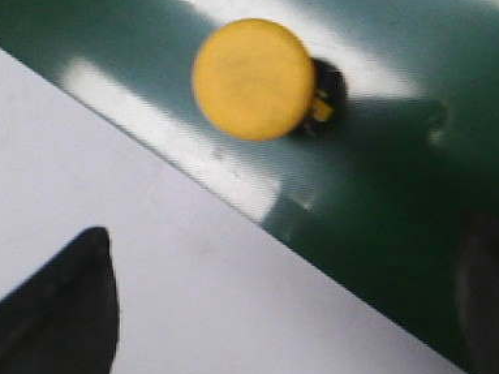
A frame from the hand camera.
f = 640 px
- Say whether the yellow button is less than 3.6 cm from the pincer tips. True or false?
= False
